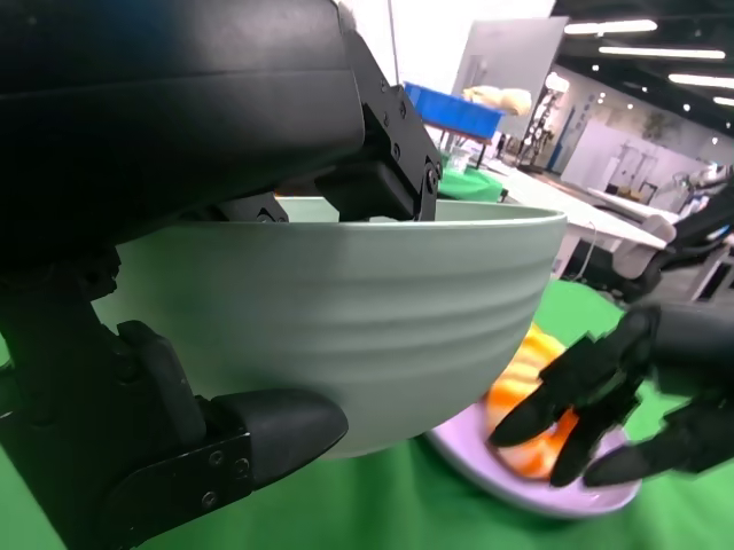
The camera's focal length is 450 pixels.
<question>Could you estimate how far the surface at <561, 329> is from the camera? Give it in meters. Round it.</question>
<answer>Approx. 0.6 meters</answer>
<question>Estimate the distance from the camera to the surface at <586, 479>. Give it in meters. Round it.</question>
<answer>Approx. 0.2 meters</answer>
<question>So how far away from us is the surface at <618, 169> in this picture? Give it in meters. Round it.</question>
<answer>Approx. 5.1 meters</answer>
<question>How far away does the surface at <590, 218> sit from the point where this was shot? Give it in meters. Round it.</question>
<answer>Approx. 1.4 meters</answer>
